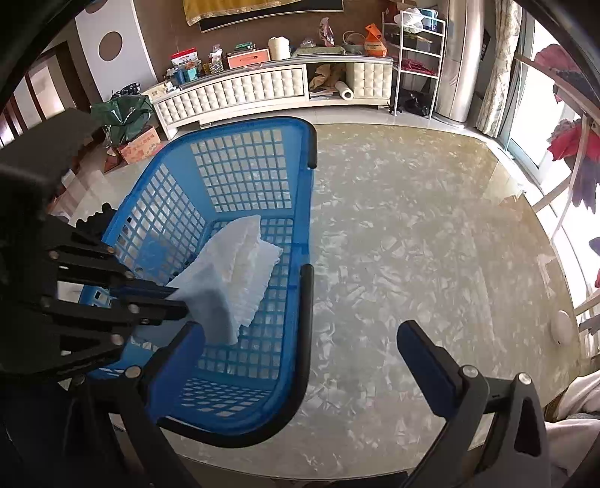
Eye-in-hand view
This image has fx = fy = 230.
Prompt: How far back from the lens is point (219,199)?
Response: 28cm

Prompt: When you look at this photo, can you tell me which of the two, point (341,66) or point (486,248), is positioned farther away from the camera that took it?
Response: point (341,66)

Prompt: Using depth, how far is point (239,106) from point (172,389)?
Response: 167cm

Prompt: Please give distance of point (486,248) from point (467,379).
Response: 29cm

Prompt: I want to know how far point (239,106) is from the camera.
Response: 129cm

Prompt: Does point (172,389) lie beyond 4.1cm of the camera? (Y/N)
Response: Y

